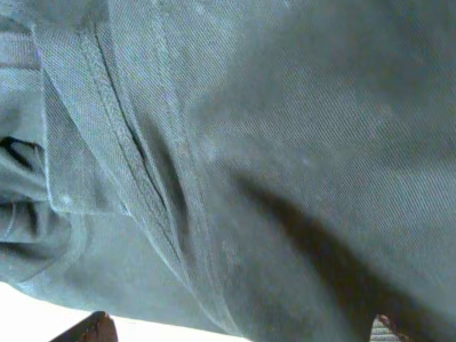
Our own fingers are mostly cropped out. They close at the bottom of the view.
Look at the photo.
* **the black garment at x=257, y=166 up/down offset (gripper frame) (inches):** up 0.8
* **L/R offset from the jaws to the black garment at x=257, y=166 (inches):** right 0.2
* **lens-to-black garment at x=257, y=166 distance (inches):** 5.9
